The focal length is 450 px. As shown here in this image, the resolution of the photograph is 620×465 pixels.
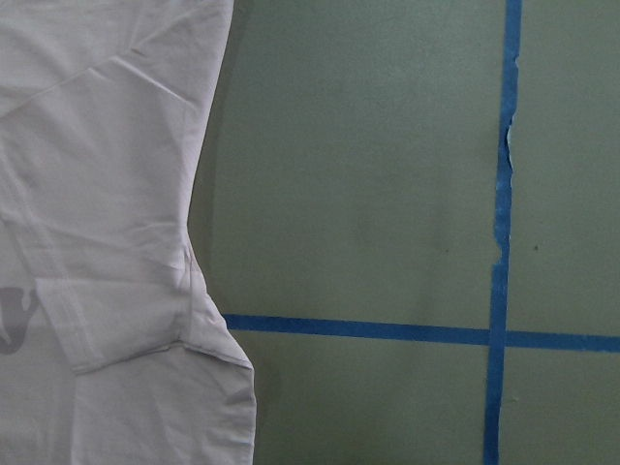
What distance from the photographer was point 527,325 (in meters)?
0.278

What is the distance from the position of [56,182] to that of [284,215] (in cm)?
14.9

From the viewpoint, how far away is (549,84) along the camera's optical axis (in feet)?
0.927

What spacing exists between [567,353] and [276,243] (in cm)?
19.3

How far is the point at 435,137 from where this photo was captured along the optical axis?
284 millimetres

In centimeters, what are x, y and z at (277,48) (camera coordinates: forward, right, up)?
(29.0, -2.2, 11.8)

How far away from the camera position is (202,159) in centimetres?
29.0

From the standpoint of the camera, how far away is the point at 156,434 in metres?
0.282

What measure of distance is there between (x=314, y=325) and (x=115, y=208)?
0.481ft

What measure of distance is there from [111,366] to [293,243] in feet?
0.455

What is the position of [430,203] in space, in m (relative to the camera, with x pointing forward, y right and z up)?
(0.283, 0.075, 0.017)

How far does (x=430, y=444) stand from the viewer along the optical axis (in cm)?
27.8

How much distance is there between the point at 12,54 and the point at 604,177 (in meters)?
0.391

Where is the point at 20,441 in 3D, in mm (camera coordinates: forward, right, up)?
(281, -183, -133)

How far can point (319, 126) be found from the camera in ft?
0.942

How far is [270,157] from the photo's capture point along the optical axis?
287 mm

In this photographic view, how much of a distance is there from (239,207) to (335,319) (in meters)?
0.094

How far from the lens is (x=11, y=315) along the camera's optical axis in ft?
0.934
